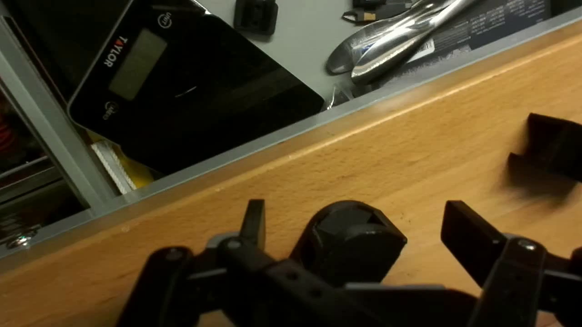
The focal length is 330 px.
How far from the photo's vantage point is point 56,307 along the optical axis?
22.4 centimetres

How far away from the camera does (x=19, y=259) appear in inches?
8.99

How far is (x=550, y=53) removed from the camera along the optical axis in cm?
22.9

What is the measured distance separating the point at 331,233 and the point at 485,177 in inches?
5.24

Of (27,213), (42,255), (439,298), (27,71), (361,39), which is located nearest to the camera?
(439,298)

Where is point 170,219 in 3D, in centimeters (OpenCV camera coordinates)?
(-8.0, 3.5, 21.9)

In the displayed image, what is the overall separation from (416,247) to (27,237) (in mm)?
310

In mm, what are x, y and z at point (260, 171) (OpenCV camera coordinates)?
(-21, 4, 220)

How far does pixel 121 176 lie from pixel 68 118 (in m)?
0.070

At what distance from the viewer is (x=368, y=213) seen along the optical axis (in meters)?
0.228

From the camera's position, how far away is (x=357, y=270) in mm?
205

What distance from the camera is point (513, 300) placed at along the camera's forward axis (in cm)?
8.2

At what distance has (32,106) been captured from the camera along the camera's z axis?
0.271 meters

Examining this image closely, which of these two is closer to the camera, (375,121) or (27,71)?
(375,121)

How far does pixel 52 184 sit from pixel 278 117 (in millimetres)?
316

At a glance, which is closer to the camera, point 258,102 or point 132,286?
point 132,286

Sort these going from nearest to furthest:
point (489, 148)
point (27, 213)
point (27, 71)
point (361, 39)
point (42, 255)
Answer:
point (42, 255) → point (489, 148) → point (27, 71) → point (361, 39) → point (27, 213)

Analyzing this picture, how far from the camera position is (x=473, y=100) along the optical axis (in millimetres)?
229

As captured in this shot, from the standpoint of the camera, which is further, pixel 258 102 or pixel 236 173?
pixel 258 102

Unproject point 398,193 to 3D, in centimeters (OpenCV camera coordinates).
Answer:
(7.7, 2.0, 24.3)

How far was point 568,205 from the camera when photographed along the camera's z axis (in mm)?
277

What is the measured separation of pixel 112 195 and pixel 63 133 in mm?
71

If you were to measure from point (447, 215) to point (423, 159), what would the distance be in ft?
0.291
